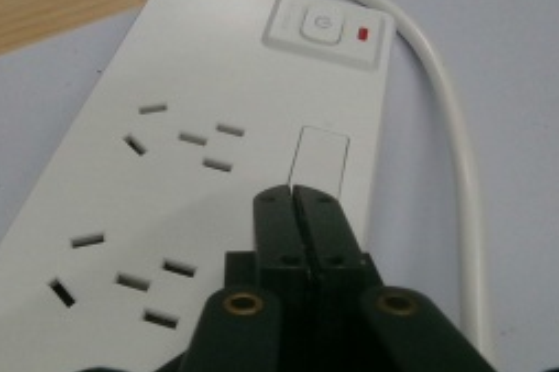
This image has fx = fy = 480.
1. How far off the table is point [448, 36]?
Its height is 0.0 centimeters.
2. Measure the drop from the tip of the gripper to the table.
I'd estimate 3.2 centimeters.
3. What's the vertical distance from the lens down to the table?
The camera is at 13.2 centimeters.
